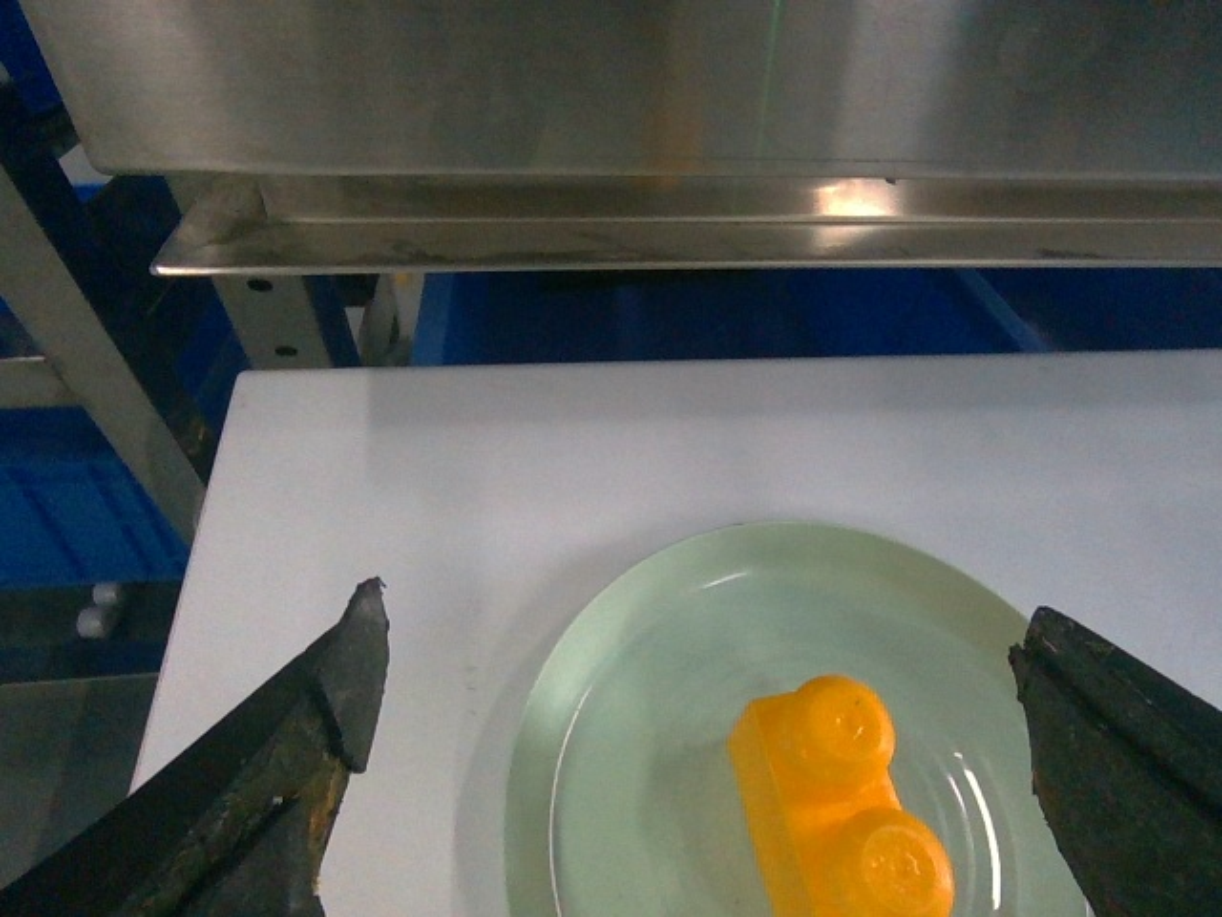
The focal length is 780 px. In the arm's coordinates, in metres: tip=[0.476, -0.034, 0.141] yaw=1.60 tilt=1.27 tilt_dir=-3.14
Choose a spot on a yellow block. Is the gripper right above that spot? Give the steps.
Yellow block: at (841, 791)
Going straight down, the gripper lands at: (635, 908)
Gap right in the picture ≈ 0.044 m
Gap up in the picture ≈ 0.013 m
Picture right, in the arm's axes = (cos(yaw), sin(yaw)) = (cos(1.60), sin(1.60)) = (-0.029, 1.000)
Picture up, in the arm's axes = (-sin(yaw), cos(yaw)) = (-1.000, -0.029)
Move = gap right × picture right + gap up × picture up = 0.044 × (-0.029, 1.000) + 0.013 × (-1.000, -0.029) = (-0.014, 0.044) m
Target = tip + move = (0.476, -0.034) + (-0.014, 0.044) = (0.462, 0.010) m
Distance to move = √((-0.014)² + 0.044²) = 0.046 m
Lined up (within 0.02 m)? 0.046 ≥ 0.02, so no
